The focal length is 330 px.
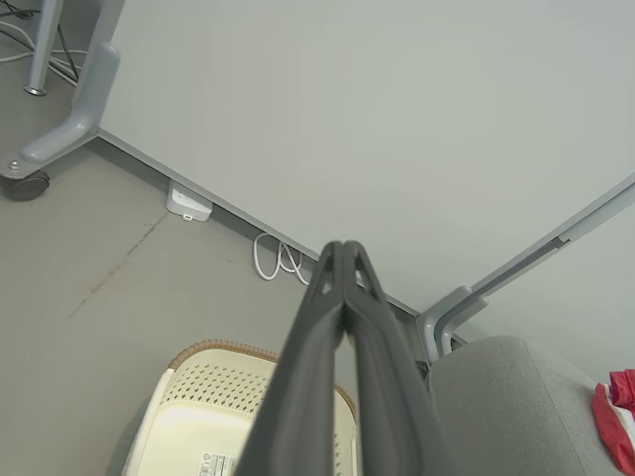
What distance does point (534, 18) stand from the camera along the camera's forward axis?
475 millimetres

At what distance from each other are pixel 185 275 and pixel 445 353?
0.72 meters

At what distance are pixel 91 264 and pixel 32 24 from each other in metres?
0.75

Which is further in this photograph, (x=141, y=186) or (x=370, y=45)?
(x=141, y=186)

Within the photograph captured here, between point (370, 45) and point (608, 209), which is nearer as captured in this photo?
point (370, 45)

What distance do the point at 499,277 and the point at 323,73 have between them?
0.68 metres

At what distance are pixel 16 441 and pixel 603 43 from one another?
39.75 inches

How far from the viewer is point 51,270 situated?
1.741 feet

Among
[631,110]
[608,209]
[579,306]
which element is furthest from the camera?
[579,306]

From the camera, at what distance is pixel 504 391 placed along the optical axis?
1.791 ft

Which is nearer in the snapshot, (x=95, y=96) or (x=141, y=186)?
(x=95, y=96)

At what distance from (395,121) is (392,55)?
114mm

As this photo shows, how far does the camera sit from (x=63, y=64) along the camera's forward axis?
2.747 feet

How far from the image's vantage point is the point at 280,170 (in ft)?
2.27

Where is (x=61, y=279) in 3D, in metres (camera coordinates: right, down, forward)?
(-0.393, 0.065, 0.531)

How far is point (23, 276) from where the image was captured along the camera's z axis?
0.50m

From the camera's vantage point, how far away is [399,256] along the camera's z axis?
809 millimetres

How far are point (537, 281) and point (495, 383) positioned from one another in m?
0.40

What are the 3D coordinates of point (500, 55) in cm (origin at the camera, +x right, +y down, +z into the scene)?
(31.4, -31.5, 51.4)

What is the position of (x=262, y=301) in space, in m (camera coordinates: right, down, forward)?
(-0.120, 0.138, 0.733)

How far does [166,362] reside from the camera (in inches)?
21.22

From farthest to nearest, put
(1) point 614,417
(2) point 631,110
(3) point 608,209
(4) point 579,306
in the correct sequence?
1. (4) point 579,306
2. (3) point 608,209
3. (2) point 631,110
4. (1) point 614,417

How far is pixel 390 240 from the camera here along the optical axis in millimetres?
779
